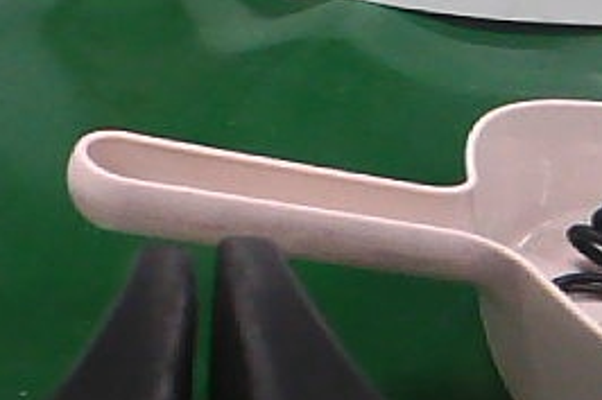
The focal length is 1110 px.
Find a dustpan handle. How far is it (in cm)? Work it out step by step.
Pixel: (141, 186)
Edge pixels: (69, 172), (491, 243)
Apparent span = √((491 - 69)² + (243 - 172)²) = 428 px
Physical span ≈ 11.8 cm
Distance from the camera = focal length · physical span / apparent span = 1110 · 11.8 / 428 = 30.6 cm
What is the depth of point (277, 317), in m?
0.11
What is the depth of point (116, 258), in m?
0.42
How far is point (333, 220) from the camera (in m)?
0.30
